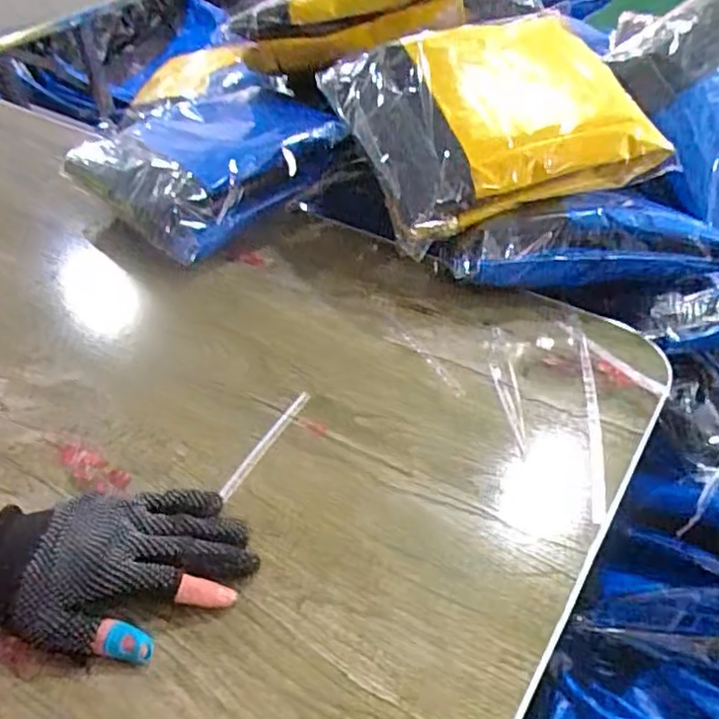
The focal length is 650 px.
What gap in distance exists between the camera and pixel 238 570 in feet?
1.39

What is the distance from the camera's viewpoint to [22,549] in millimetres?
394

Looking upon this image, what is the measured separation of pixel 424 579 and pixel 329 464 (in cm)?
11.4

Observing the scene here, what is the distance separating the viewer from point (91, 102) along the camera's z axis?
62.75 inches

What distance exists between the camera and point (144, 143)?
0.69m

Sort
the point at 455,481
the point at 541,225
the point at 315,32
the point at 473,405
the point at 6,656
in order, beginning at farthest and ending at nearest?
the point at 315,32 > the point at 541,225 > the point at 473,405 > the point at 455,481 > the point at 6,656

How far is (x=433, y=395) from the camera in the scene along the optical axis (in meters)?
0.54

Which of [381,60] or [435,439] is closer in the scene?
[435,439]

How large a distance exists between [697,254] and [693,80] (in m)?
0.26

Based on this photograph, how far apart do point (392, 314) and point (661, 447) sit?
314 mm

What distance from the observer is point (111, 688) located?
1.241 ft

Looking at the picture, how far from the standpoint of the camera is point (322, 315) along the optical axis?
2.017 feet

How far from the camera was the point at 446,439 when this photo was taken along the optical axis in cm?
51.1

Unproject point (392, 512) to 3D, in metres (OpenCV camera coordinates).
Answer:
(0.024, 0.109, 0.466)

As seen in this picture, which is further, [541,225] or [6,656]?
[541,225]

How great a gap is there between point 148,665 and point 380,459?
0.679ft

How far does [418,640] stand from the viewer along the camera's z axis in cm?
39.9

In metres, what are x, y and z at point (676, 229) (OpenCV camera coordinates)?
(0.293, -0.120, 0.605)

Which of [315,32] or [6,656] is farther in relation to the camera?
[315,32]

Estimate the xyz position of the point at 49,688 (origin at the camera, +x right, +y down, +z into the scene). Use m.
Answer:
(-0.180, 0.192, 0.380)

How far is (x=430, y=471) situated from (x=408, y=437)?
0.03m

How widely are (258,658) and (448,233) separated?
394mm

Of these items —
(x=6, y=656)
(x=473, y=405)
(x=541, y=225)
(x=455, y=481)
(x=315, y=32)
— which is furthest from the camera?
(x=315, y=32)
